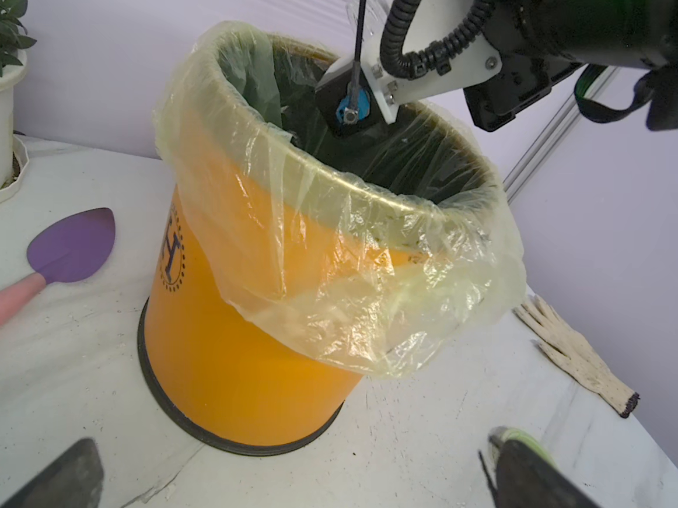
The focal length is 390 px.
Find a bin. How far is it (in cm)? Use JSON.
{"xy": [335, 250], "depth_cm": 19.7}
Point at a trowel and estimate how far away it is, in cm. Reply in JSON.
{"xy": [67, 252], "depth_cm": 41.1}
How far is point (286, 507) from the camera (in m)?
0.330
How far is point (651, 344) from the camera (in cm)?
64.8
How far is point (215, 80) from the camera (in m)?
0.210
